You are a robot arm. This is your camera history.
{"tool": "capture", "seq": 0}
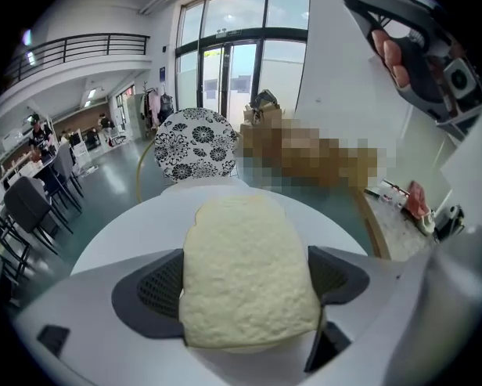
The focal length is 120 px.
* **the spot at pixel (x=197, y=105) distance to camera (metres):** 2.74
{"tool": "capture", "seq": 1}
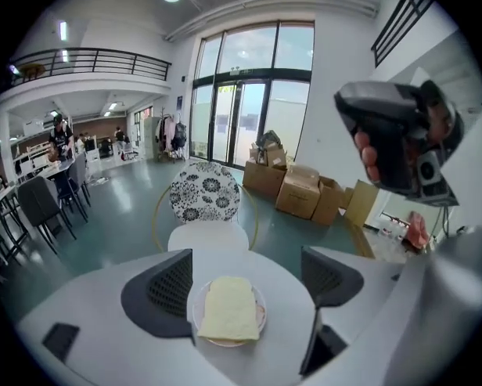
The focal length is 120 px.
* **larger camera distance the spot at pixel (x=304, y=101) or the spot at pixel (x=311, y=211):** spot at pixel (x=304, y=101)
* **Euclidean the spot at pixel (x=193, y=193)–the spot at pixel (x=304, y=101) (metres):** 2.99
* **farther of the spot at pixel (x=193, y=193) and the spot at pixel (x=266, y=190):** spot at pixel (x=266, y=190)
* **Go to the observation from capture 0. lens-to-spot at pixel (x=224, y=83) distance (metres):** 2.22
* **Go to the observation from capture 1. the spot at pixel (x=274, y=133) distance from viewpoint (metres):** 2.14
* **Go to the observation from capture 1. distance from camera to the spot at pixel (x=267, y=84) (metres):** 2.18
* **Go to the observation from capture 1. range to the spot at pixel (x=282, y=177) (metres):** 2.03
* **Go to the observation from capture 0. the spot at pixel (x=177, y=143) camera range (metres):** 0.48
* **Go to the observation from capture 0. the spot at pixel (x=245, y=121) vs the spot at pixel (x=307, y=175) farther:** spot at pixel (x=245, y=121)
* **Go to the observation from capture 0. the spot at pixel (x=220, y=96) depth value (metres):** 2.44
